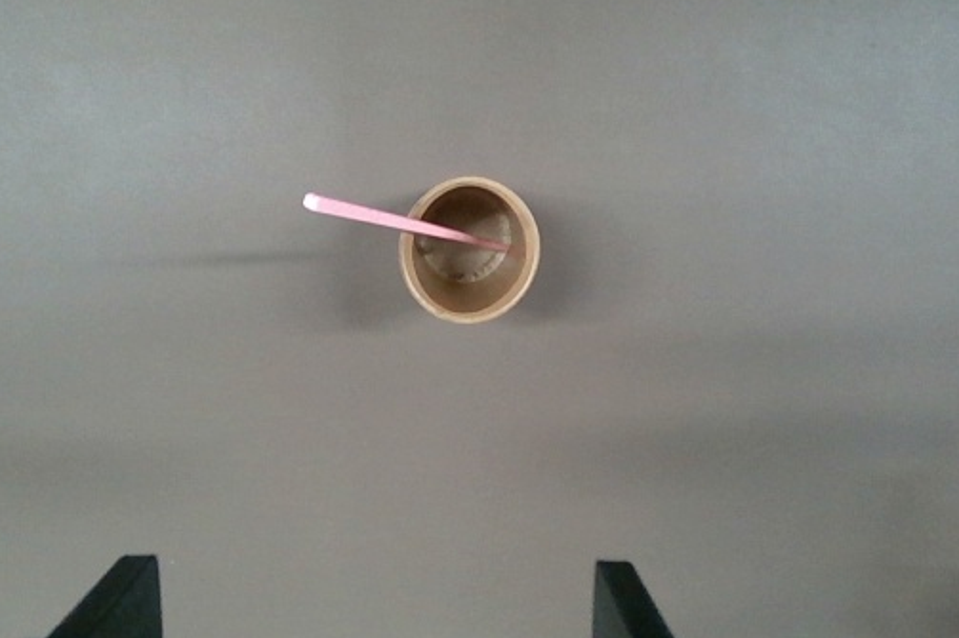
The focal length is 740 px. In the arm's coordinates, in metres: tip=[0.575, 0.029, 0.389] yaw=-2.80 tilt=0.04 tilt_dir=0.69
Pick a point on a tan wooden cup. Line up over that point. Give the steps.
Tan wooden cup: pixel (471, 252)
Where the gripper would land: (430, 321)
Error right in the image ~ 0.030 m
Error up in the image ~ 0.051 m
Image right, in the arm's axes = (cos(yaw), sin(yaw)) = (cos(-2.80), sin(-2.80)) = (-0.942, -0.335)
Image up, in the arm's axes = (-sin(yaw), cos(yaw)) = (0.335, -0.942)
Move = error right * image right + error up * image up = 0.030 * (-0.942, -0.335) + 0.051 * (0.335, -0.942) = (-0.011, -0.058) m
Goal = tip + move = (0.575, 0.029) + (-0.011, -0.058) = (0.564, -0.029) m
Distance to move = sqrt((-0.011)**2 + (-0.058)**2) = 0.059 m
Lined up already (within 0.02 m)? 0.059 >= 0.02, so no
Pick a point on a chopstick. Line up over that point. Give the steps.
Chopstick: pixel (389, 219)
Where the gripper would land: (430, 321)
Error right in the image ~ -0.019 m
Error up in the image ~ 0.076 m
Image right, in the arm's axes = (cos(yaw), sin(yaw)) = (cos(-2.80), sin(-2.80)) = (-0.942, -0.335)
Image up, in the arm's axes = (-sin(yaw), cos(yaw)) = (0.335, -0.942)
Move = error right * image right + error up * image up = -0.019 * (-0.942, -0.335) + 0.076 * (0.335, -0.942) = (0.043, -0.065) m
Goal = tip + move = (0.575, 0.029) + (0.043, -0.065) = (0.618, -0.036) m
Distance to move = sqrt(0.043**2 + (-0.065)**2) = 0.078 m
Lined up already (within 0.02 m)? 0.078 >= 0.02, so no
